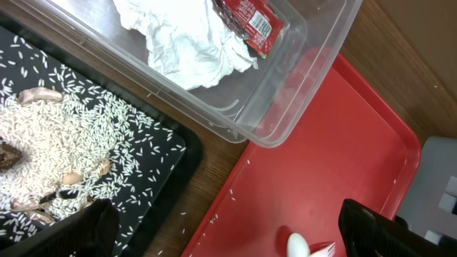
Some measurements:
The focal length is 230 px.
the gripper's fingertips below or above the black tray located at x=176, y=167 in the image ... Below
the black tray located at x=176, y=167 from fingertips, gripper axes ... Left 5.9 centimeters, then down 8.3 centimeters, then forward 14.8 centimeters
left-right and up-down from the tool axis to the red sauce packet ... Right 4.0 centimeters, then up 6.3 centimeters
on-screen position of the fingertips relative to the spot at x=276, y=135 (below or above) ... Below
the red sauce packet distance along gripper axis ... 22.7 centimeters
